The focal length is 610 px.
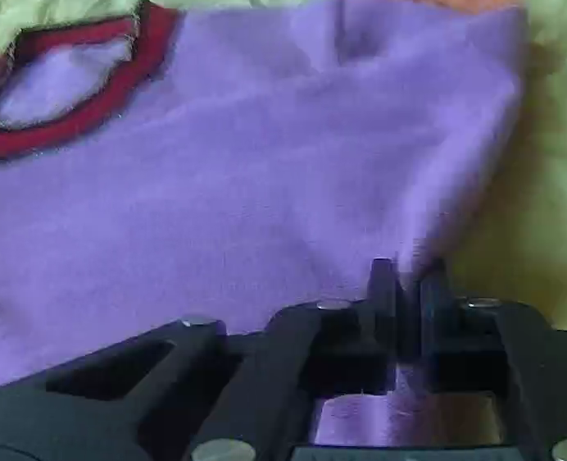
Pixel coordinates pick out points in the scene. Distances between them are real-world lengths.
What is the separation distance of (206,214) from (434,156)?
0.079 m

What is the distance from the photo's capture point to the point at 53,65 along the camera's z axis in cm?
33.4

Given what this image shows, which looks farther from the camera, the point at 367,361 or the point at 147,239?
the point at 147,239

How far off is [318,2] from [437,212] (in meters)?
0.137

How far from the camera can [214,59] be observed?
265 millimetres

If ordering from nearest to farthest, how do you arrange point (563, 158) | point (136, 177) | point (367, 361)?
point (367, 361) < point (563, 158) < point (136, 177)

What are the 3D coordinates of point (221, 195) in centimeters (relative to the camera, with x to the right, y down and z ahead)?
(-2.1, -1.2, 21.1)

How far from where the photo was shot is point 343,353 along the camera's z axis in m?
0.094

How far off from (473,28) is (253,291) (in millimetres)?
123

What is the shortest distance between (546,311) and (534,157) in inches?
2.13

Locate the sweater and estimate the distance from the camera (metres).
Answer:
(184,173), 0.227 metres

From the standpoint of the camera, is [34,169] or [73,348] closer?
[73,348]

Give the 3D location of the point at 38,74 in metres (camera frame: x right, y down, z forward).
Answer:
(-0.149, -0.086, 0.337)

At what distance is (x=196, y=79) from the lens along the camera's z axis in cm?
26.2

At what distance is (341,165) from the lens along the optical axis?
0.645ft

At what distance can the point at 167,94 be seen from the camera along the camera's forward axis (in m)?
0.264

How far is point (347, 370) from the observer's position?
0.094 metres

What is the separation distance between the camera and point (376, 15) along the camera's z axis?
0.240 metres
